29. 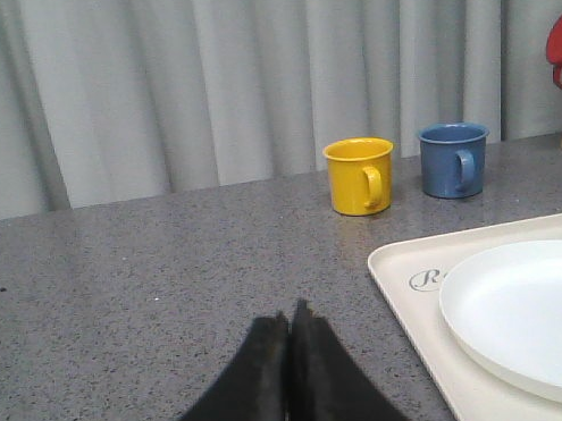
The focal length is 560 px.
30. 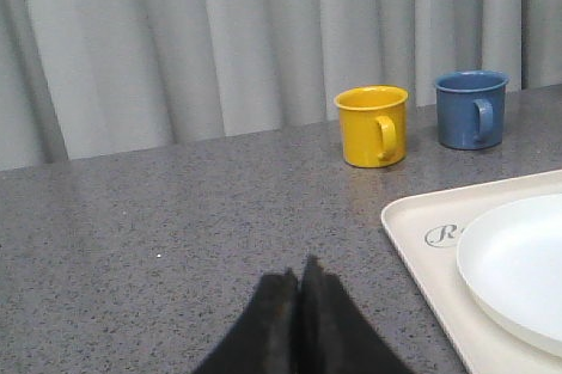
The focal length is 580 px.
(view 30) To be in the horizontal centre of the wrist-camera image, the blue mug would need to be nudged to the left.
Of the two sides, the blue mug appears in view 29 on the right.
